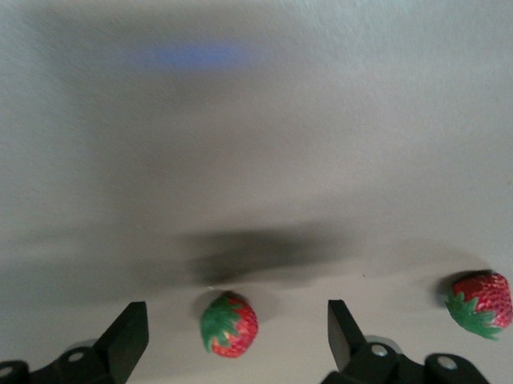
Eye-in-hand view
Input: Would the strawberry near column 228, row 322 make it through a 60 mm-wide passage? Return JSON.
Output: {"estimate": true}
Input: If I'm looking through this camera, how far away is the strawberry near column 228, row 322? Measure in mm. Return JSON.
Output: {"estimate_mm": 165}
